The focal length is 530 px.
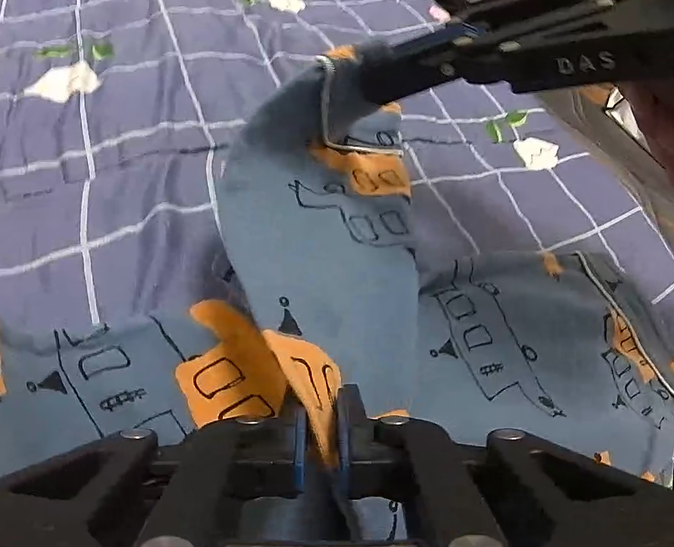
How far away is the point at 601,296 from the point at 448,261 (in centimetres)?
11.8

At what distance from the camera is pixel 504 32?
0.177 metres

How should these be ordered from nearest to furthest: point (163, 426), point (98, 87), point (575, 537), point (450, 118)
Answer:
point (575, 537), point (163, 426), point (98, 87), point (450, 118)

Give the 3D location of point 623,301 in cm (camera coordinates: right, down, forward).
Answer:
(18.9, 1.9, 31.3)

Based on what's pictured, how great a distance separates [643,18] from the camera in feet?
0.460

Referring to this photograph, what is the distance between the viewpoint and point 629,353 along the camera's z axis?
283 mm

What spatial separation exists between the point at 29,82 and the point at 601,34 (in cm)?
30.3

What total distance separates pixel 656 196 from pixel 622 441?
1.584 ft

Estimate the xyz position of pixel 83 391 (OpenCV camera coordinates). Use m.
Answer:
(-0.087, 0.041, 0.165)

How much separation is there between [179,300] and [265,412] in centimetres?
5.8

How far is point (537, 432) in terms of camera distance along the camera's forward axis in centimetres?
20.8

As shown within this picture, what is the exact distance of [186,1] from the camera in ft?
1.238

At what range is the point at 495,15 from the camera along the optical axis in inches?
8.15

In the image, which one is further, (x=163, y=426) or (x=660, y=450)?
(x=660, y=450)

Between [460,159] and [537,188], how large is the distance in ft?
0.212

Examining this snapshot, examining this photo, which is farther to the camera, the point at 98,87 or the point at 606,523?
the point at 98,87

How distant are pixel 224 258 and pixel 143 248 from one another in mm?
36

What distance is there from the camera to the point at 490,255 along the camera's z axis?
28.1 cm

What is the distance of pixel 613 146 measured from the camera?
0.638m

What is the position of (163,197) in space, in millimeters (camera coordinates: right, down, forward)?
(-82, -36, 240)

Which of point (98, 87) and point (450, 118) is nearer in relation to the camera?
point (98, 87)

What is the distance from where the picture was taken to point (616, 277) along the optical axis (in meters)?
0.327

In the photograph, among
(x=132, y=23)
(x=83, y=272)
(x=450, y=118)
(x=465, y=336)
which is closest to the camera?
(x=83, y=272)
